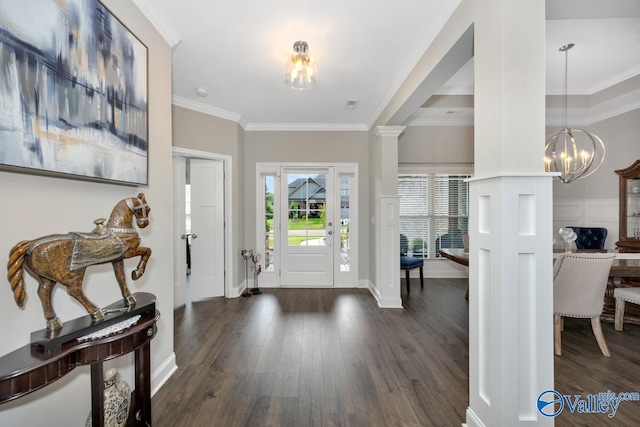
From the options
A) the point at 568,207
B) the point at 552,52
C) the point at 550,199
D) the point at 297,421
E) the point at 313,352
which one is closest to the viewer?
the point at 550,199

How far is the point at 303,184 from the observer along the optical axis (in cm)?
464

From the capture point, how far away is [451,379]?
2.11 m

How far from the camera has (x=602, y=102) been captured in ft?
13.4

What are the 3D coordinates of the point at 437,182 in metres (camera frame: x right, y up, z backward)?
(2.19, 0.58, -5.24)

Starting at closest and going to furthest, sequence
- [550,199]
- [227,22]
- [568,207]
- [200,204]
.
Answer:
[550,199] < [227,22] < [200,204] < [568,207]

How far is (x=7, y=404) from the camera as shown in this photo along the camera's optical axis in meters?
1.09

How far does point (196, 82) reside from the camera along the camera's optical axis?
9.98ft

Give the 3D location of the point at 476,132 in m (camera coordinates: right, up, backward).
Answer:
(0.86, 0.45, -1.55)

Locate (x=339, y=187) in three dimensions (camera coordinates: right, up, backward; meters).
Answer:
(0.32, 0.43, -4.60)

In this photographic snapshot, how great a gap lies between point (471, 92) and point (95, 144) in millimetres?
4100

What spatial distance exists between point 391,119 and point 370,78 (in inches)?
22.9

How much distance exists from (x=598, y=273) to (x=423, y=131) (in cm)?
342

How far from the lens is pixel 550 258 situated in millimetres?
1327

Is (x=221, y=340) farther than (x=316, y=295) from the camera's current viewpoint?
No

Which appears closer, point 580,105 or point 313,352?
point 313,352

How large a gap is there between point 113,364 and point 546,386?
2302mm

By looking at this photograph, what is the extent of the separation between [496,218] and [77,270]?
6.02 ft

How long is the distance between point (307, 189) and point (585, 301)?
3.52m

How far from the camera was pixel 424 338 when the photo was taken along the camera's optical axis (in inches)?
110

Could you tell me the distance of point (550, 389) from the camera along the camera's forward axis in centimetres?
133

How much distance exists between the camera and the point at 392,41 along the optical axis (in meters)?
2.28

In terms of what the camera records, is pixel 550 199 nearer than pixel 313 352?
Yes
